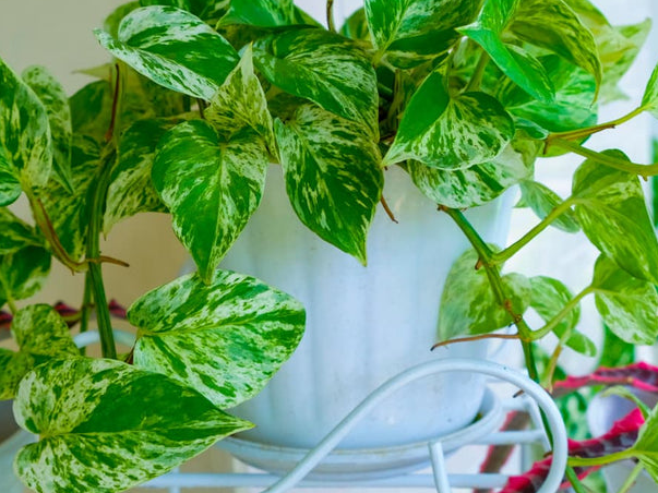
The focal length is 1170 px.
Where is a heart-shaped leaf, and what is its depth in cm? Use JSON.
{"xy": [108, 428], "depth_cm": 44.8}
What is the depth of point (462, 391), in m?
0.58
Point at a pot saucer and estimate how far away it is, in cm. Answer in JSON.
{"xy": [366, 457], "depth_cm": 55.1}
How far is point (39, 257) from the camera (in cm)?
59.6
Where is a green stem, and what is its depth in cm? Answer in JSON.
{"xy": [595, 128], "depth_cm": 51.4}
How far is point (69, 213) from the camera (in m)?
0.56
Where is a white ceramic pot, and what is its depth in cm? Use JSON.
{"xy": [362, 321], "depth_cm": 54.5}
